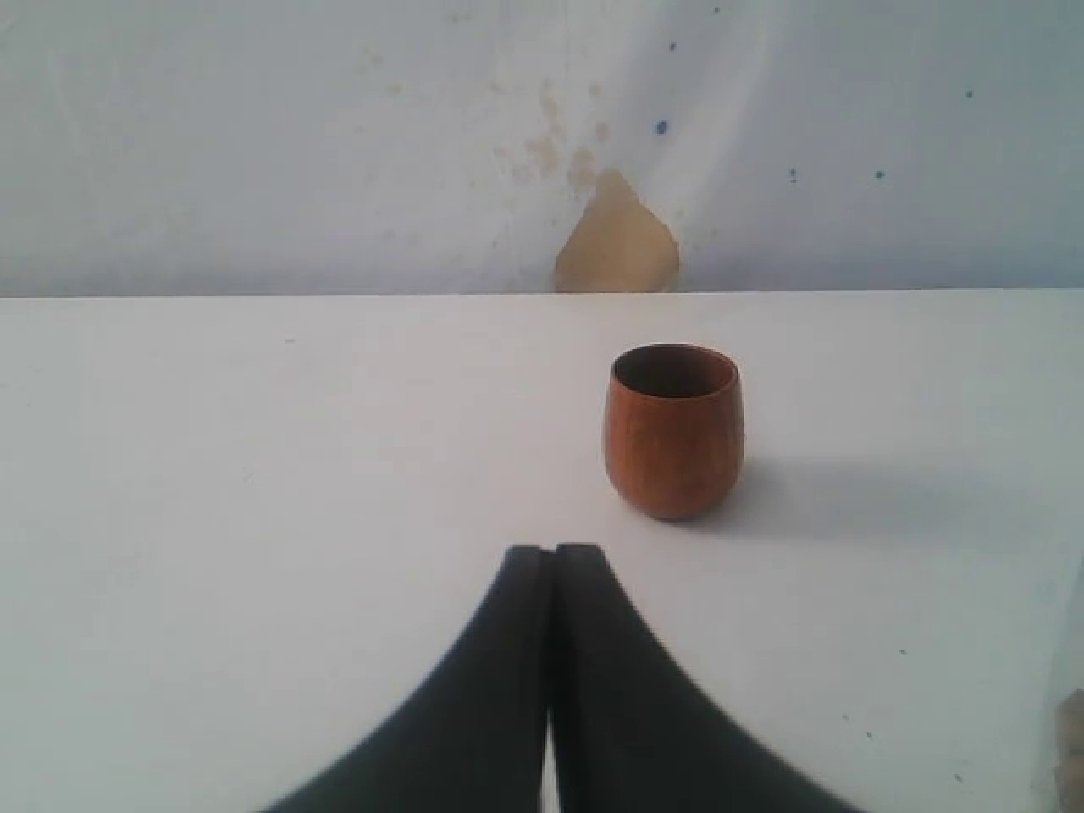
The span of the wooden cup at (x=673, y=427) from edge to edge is seven centimetres.
